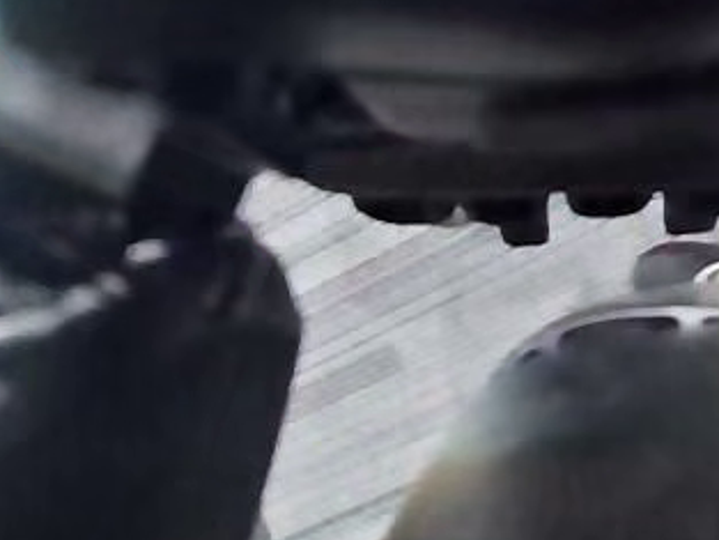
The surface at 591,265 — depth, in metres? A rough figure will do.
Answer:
0.59
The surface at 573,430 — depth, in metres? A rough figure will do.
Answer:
0.08
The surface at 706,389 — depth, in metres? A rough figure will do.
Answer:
0.08
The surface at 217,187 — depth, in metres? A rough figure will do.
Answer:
0.06
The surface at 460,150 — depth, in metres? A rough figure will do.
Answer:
0.06
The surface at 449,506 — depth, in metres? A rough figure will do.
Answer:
0.07
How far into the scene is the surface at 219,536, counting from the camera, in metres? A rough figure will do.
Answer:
0.06
